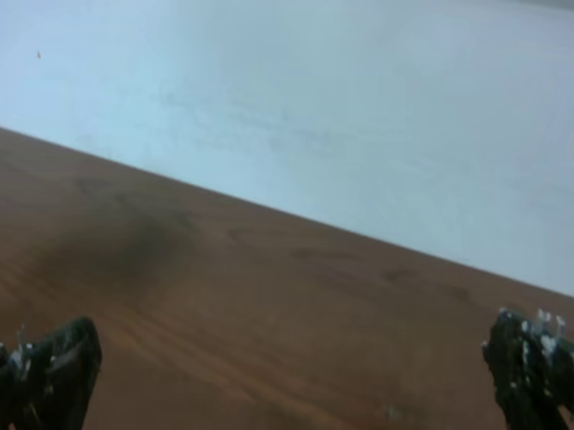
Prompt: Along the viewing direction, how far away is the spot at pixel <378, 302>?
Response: 19.4 in

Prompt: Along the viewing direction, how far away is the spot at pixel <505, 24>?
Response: 18.1 in

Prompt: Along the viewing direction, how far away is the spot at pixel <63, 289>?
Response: 17.2 in

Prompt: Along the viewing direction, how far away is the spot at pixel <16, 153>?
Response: 28.2 in

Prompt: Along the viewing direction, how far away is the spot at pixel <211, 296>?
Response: 18.1 in

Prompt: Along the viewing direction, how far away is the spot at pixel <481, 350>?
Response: 17.5 in

